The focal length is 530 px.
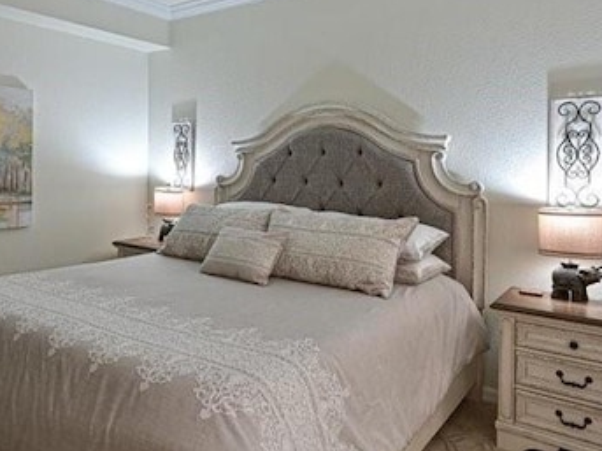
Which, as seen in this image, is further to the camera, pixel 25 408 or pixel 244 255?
pixel 244 255

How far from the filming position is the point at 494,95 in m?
2.96

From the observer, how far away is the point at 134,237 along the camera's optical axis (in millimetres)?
4487

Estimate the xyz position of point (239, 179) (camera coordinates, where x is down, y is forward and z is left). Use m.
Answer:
(-0.35, 3.88, 0.46)

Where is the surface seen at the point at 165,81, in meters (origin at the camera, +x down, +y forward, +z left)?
(-1.24, 4.41, 1.17)

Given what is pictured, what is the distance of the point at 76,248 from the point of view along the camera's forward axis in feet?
13.6

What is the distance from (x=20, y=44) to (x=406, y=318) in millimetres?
3212

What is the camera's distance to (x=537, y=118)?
2.83m

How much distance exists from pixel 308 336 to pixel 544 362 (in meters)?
1.24

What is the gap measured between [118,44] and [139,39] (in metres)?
0.27

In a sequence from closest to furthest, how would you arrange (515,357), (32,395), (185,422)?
(185,422), (32,395), (515,357)

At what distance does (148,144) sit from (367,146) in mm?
2209

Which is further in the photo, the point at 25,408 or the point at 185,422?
the point at 25,408

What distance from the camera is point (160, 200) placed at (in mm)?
4152

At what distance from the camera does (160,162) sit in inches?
179

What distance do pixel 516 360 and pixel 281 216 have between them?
133cm

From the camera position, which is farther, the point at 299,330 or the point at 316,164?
the point at 316,164

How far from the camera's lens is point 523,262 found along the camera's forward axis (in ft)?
9.68

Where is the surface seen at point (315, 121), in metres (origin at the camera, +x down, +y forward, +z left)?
(-0.70, 3.51, -0.08)

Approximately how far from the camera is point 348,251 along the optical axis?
2602mm

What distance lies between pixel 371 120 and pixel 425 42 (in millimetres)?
554

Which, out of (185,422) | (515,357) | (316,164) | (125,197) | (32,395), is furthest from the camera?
(125,197)

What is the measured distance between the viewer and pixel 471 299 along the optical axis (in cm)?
297
